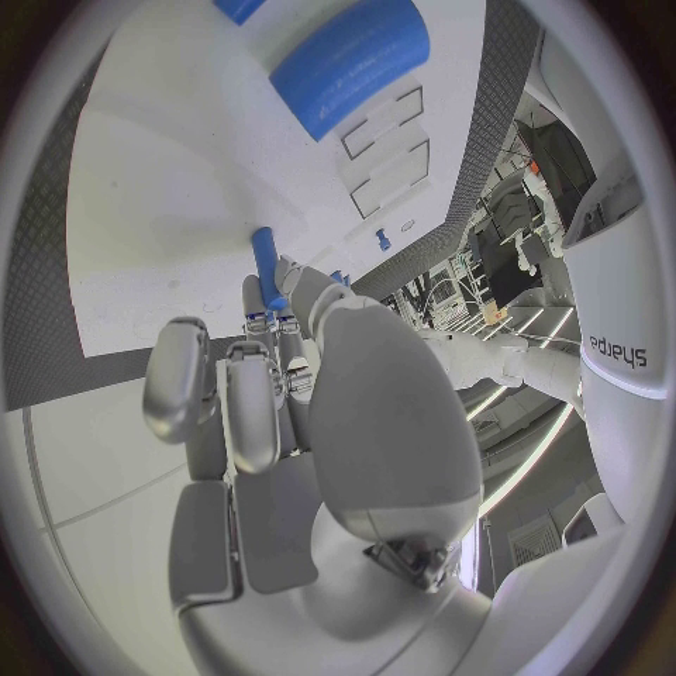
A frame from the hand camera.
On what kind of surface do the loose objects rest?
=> A white tabletop or board
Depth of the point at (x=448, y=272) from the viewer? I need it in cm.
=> 209.9 cm
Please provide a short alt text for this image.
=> A grey robotic hand grips a blue cylindrical piece over a white work surface.
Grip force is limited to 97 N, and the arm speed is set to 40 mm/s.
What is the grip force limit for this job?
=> 97 N
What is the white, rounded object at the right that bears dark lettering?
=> Part of a robot arm
